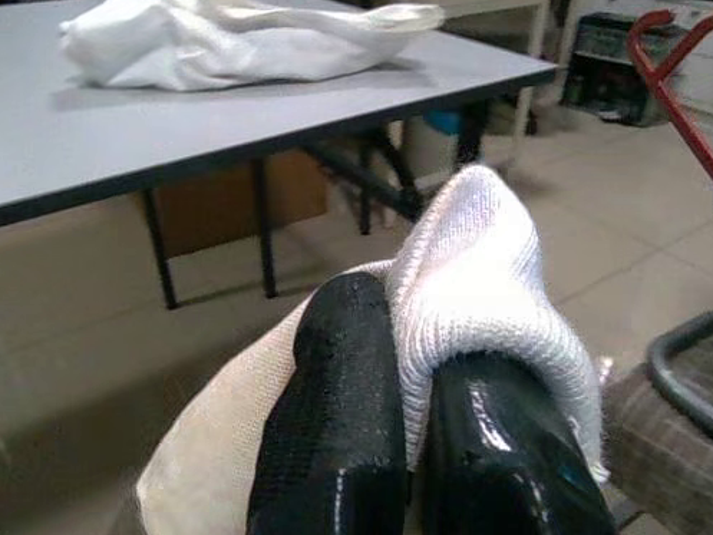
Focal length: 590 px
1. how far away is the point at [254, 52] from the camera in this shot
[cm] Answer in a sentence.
The distance between the lens and the point at [254, 52] is 56.3 cm.
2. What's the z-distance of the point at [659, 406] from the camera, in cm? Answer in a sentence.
From the lens, the point at [659, 406] is about 60.5 cm away.
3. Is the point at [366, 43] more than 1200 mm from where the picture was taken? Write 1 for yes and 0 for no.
0
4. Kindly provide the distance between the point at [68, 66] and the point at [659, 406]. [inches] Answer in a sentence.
The 3D distance between the point at [68, 66] and the point at [659, 406] comes to 28.6 in.
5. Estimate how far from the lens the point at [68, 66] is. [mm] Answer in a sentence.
The point at [68, 66] appears at a camera distance of 633 mm.
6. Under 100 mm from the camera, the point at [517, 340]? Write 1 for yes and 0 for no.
1
